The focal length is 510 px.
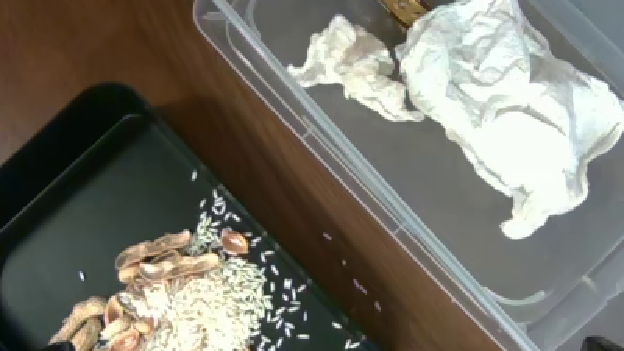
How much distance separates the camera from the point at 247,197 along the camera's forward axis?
33.4 cm

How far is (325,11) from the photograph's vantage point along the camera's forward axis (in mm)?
347

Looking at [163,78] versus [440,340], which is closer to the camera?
[440,340]

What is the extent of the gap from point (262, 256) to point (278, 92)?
4.26 inches

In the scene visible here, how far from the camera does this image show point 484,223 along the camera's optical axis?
318 mm

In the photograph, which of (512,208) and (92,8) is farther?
(92,8)

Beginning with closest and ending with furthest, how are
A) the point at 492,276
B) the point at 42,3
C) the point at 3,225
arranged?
1. the point at 492,276
2. the point at 3,225
3. the point at 42,3

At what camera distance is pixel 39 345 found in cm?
32.5

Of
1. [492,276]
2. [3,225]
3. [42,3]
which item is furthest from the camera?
[42,3]

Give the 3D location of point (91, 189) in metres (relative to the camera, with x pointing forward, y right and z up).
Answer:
(0.337, -0.144, -0.009)

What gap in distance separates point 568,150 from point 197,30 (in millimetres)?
250

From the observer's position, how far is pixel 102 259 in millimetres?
330

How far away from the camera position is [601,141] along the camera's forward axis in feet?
0.990

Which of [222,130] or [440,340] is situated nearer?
[440,340]

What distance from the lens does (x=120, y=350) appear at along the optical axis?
1.029ft

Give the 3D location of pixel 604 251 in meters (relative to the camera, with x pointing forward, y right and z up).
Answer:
(0.312, 0.187, -0.049)

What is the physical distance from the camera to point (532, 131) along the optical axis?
0.283 meters

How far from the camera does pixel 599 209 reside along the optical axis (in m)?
0.316

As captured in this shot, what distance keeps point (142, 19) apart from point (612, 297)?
35.7 cm

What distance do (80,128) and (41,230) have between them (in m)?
0.072

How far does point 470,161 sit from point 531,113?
0.146 ft

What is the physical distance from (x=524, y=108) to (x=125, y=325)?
273 mm

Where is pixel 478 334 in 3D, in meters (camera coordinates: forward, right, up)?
(0.313, 0.105, -0.101)
